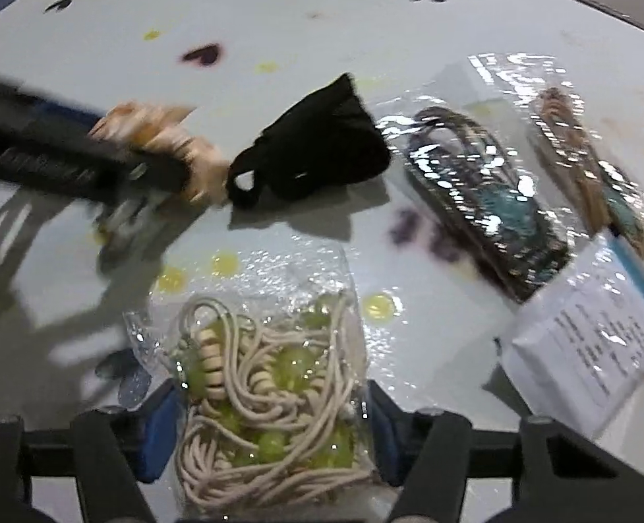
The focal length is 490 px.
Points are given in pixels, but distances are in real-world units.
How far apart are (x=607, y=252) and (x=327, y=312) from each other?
0.519 feet

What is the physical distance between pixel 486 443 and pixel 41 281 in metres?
0.23

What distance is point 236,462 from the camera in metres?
0.12

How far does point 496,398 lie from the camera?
19.8cm

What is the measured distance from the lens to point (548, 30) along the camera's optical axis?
1.150 feet

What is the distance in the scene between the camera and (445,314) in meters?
0.22

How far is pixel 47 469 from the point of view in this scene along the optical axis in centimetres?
7.7

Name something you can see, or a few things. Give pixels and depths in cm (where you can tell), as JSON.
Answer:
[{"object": "bow", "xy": [166, 141]}, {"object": "paper label", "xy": [594, 339], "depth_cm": 19.3}]

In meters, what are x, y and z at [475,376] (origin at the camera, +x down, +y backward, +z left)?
(0.050, -0.204, -0.068)

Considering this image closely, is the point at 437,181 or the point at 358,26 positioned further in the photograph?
the point at 358,26

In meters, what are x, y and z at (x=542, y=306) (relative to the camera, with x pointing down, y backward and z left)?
(0.019, -0.199, -0.097)

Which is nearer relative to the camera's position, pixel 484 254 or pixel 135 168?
pixel 135 168

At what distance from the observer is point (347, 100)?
0.23 meters

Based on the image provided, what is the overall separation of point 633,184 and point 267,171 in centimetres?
22.5

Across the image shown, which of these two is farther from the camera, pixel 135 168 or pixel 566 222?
pixel 566 222

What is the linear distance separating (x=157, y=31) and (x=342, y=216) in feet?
0.78

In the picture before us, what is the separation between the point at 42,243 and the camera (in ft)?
0.80

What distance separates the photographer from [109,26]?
14.25 inches
